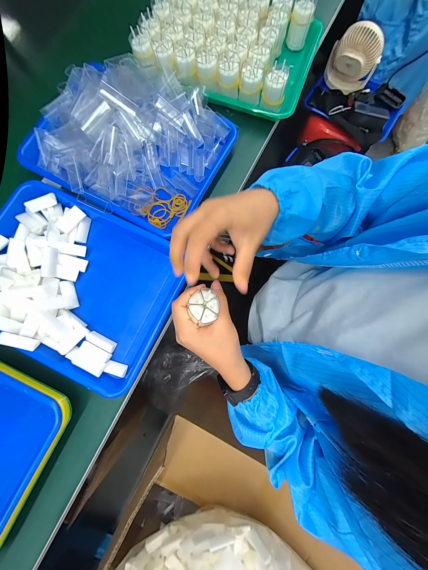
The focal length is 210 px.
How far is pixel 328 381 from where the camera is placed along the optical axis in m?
0.237

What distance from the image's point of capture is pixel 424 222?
0.223m

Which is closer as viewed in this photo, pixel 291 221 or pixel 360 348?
pixel 360 348

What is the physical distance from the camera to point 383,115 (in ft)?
2.446

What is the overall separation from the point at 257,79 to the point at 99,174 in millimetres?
315

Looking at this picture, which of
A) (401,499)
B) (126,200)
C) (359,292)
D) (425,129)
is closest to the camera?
(401,499)

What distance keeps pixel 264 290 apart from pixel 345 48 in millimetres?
908

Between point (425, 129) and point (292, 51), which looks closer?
point (292, 51)

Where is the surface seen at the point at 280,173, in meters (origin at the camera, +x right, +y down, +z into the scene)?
(0.083, -0.139, 0.265)

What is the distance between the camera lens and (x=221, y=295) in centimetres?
28.5

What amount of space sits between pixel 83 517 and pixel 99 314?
1.096 metres

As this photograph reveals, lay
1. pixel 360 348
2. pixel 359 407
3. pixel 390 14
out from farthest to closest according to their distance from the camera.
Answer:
pixel 390 14 → pixel 360 348 → pixel 359 407

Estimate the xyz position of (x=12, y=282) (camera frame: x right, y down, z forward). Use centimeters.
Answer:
(-29.8, -0.4, 31.4)

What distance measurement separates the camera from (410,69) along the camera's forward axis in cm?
83.1

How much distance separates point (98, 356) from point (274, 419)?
0.879 feet

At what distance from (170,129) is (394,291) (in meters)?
0.411

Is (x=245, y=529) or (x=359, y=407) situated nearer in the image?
(x=359, y=407)

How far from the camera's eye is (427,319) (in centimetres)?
18.4

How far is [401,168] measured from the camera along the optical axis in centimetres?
27.1

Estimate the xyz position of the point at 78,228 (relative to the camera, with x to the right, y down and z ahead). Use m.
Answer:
(-0.228, -0.095, 0.359)

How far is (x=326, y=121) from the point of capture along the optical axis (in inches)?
31.49

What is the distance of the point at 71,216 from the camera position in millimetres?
350

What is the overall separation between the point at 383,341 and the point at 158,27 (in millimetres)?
603
